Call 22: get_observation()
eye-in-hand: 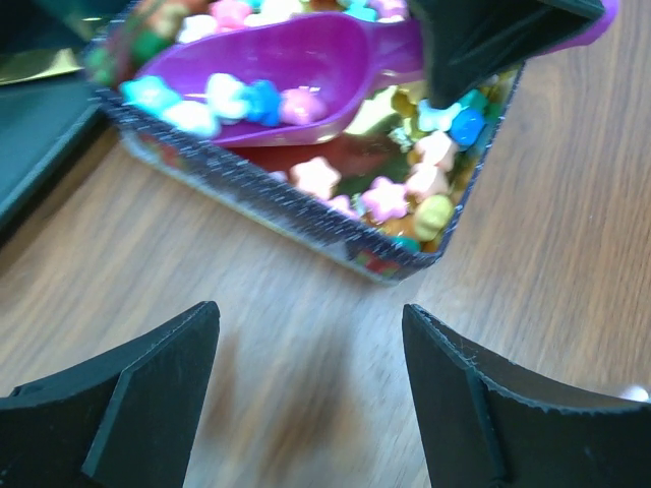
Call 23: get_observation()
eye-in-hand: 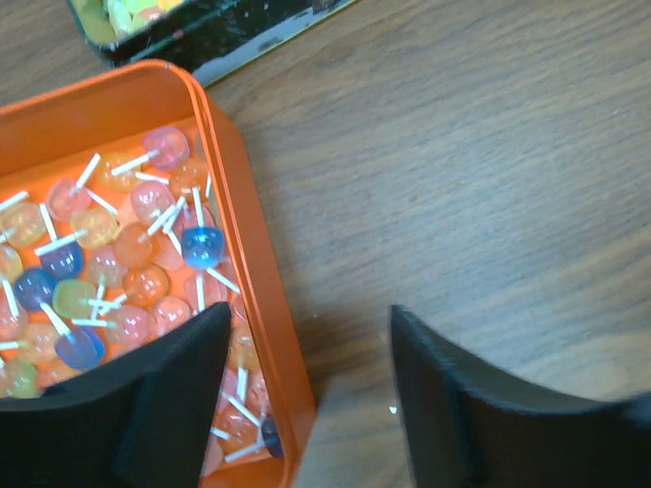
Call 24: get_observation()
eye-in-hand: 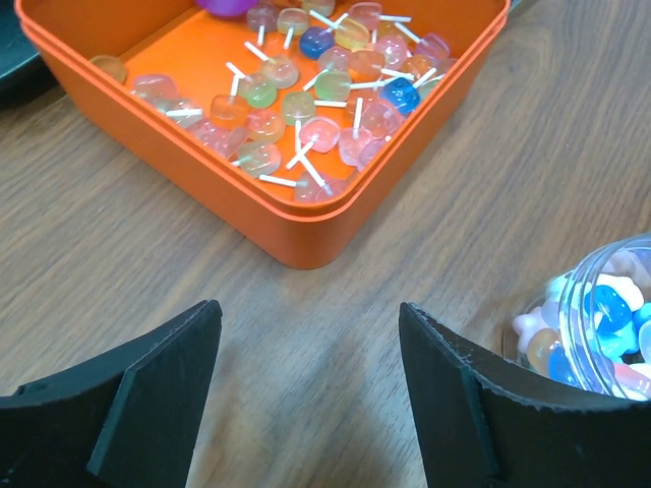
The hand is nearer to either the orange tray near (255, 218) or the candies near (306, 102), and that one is the orange tray.
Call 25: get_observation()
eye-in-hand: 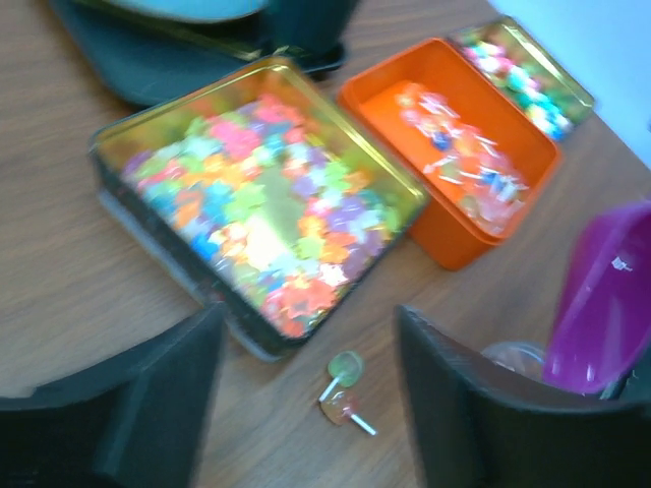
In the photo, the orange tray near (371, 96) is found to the right of the gripper.
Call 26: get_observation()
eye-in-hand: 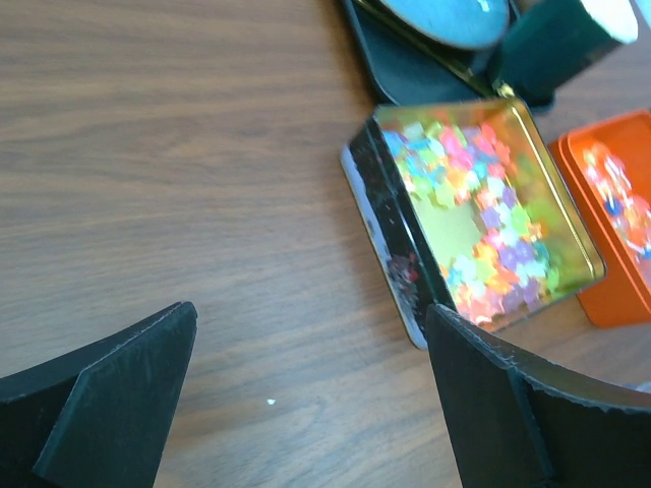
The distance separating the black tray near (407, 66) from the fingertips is 12 inches.
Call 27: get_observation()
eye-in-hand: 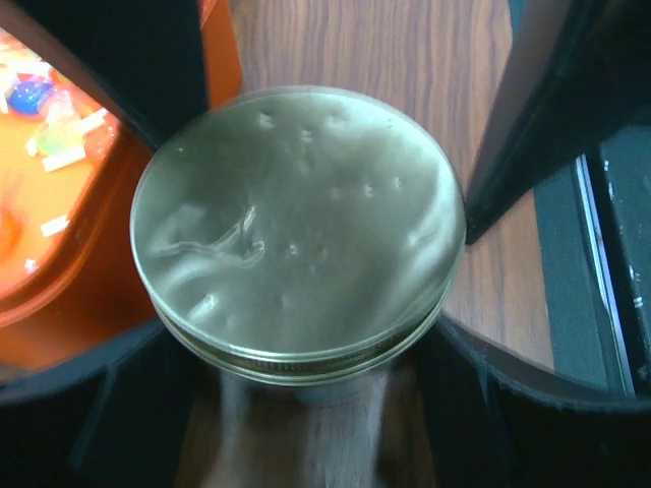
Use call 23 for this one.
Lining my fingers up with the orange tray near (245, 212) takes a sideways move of 1 inch to the left.
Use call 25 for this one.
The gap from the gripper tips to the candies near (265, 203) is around 7 inches.
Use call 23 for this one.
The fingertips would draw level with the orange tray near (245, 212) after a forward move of 2 inches.
